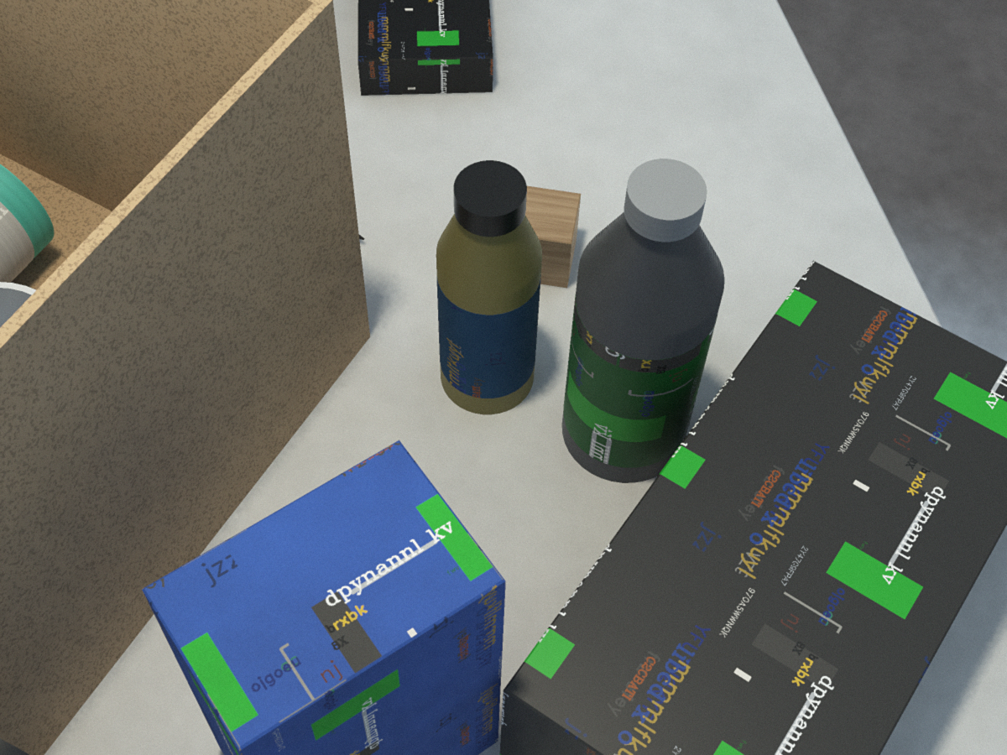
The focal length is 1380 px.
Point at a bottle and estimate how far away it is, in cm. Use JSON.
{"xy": [488, 291], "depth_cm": 58.6}
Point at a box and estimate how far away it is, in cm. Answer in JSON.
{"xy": [344, 623], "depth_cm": 43.6}
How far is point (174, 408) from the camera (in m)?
0.542
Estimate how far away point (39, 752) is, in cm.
57.2
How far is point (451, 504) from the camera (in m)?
0.644
